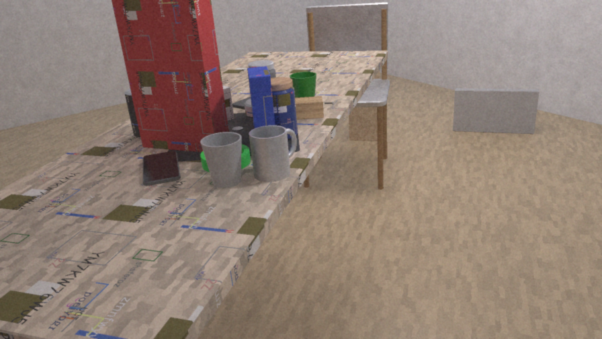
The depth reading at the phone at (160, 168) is 1.00m.
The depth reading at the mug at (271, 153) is 0.90m.
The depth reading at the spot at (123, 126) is 1.29m.
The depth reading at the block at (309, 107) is 1.23m.
